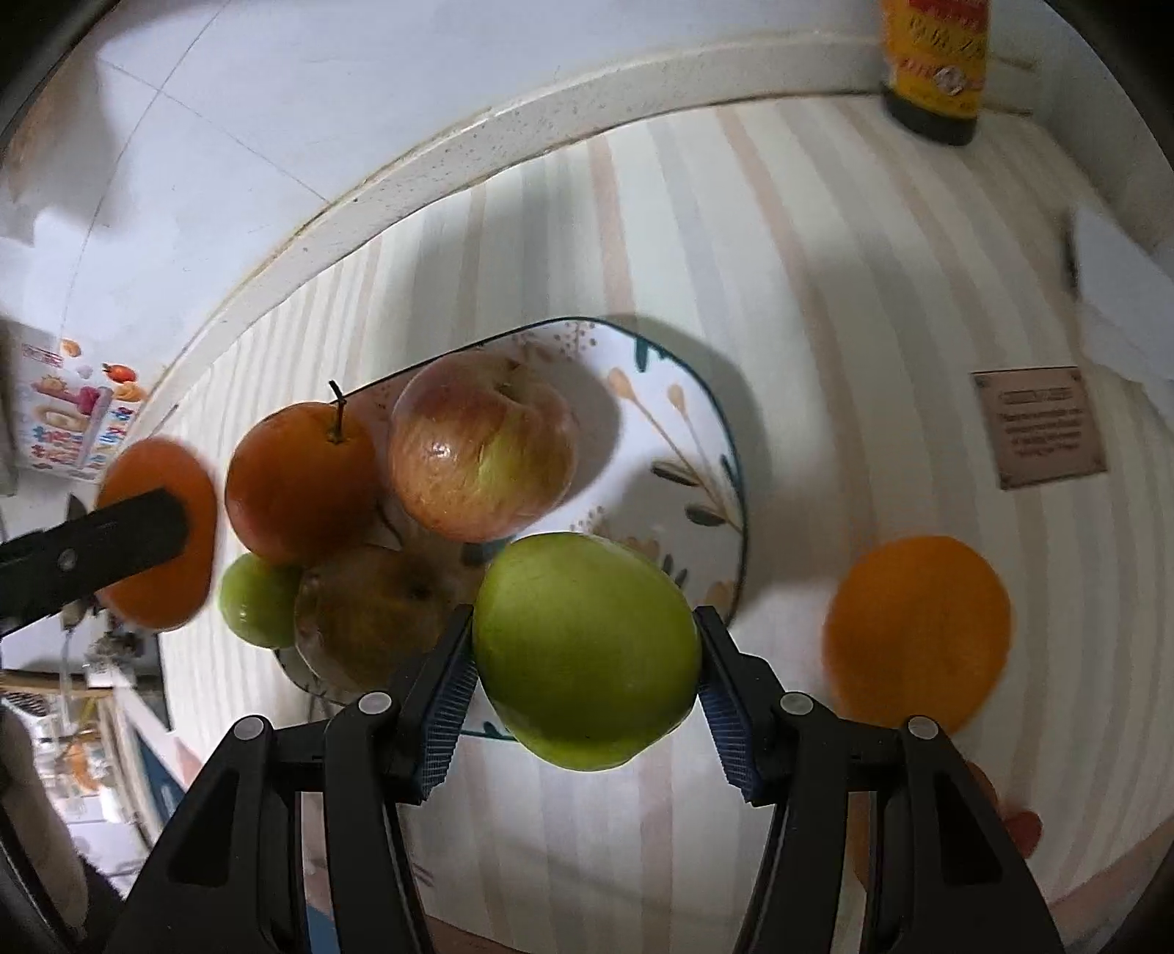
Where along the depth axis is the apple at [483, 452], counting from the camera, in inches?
Maybe 5.0 in.

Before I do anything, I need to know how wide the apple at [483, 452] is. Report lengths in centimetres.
It's about 6.0 cm across.

